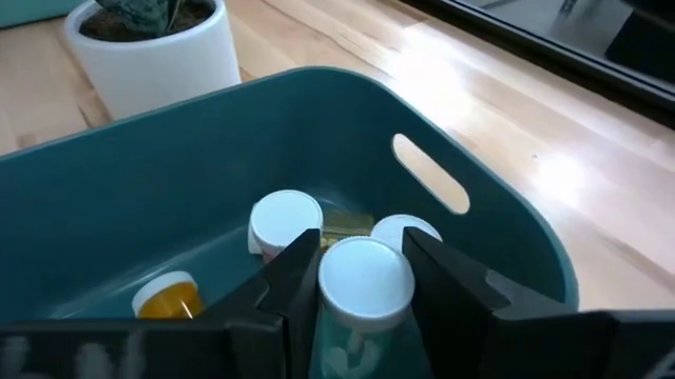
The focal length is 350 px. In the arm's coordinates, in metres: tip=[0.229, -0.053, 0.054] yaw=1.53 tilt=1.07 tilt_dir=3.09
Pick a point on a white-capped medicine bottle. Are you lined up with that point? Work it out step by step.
White-capped medicine bottle: at (365, 279)
Spot straight below the gripper: (368, 245)
Gap right in the image ~ -0.002 m
Gap up in the image ~ -0.018 m
Image right, in the arm's axes = (cos(yaw), sin(yaw)) = (cos(1.53), sin(1.53)) = (0.041, 0.999)
Image up, in the arm's axes = (-sin(yaw), cos(yaw)) = (-0.999, 0.041)
Move = gap right * image right + gap up * image up = -0.002 * (0.041, 0.999) + (-0.018) * (-0.999, 0.041) = (0.018, -0.003) m
New position = tip + move = (0.229, -0.053) + (0.018, -0.003) = (0.247, -0.056) m
Length of the move = sqrt(0.018**2 + (-0.003)**2) = 0.018 m
Lined up (within 0.02 m)? 0.018 < 0.02, so yes
